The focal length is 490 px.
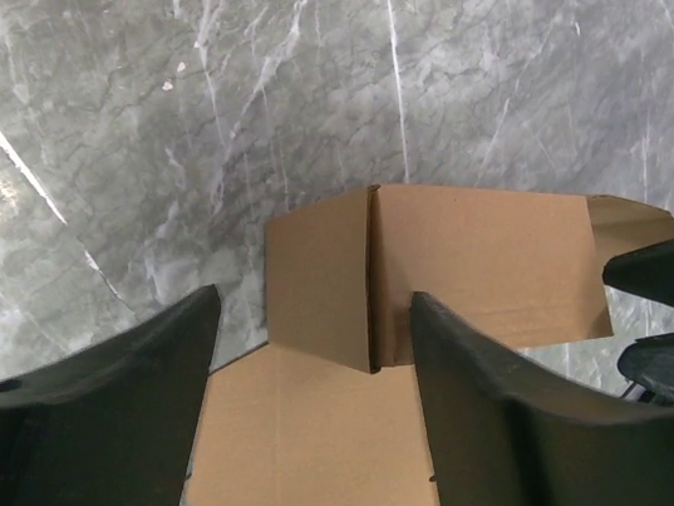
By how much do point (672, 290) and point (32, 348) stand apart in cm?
28.1

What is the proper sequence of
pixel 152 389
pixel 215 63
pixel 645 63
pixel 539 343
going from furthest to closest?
pixel 645 63, pixel 215 63, pixel 539 343, pixel 152 389

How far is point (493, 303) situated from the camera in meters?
0.172

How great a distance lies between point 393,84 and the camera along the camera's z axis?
0.893 feet

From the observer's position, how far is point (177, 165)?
0.735 feet

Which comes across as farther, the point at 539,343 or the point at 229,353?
the point at 229,353

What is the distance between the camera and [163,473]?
10.3cm

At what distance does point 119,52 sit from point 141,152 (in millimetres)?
43

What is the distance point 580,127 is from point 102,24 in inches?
12.13

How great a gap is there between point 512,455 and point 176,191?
0.196 meters

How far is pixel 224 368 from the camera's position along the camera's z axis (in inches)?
9.64

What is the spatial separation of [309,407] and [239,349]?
5.3cm

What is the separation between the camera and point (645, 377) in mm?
171

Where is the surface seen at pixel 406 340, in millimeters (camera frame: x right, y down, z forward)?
(21, 27, 153)

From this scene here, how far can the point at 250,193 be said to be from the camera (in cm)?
24.1

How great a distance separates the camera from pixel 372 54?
264 millimetres

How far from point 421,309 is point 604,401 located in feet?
0.202

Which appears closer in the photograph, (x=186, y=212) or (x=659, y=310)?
(x=186, y=212)

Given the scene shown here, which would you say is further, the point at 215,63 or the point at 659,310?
the point at 659,310

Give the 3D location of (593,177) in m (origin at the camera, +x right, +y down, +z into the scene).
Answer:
(0.188, -0.055, 0.359)

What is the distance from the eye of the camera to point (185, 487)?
24.3 centimetres

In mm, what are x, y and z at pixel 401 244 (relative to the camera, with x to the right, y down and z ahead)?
(21, -3, 159)

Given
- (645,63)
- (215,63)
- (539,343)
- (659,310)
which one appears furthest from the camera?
(659,310)
